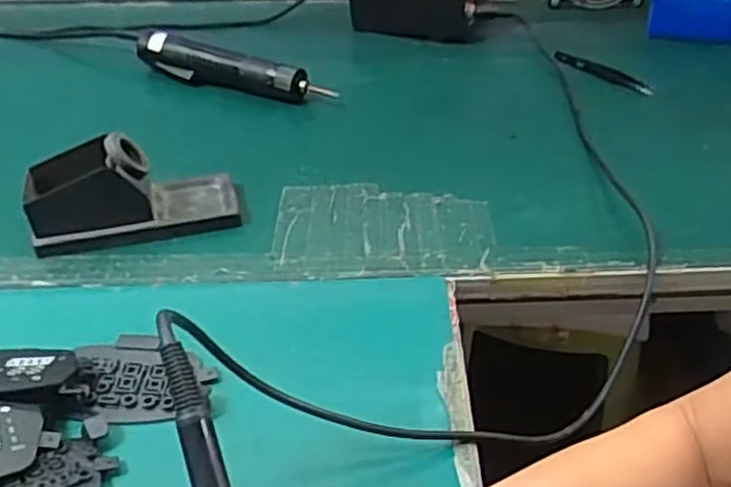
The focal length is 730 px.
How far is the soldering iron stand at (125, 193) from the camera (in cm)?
56.5
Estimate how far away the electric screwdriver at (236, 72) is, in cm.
75.5
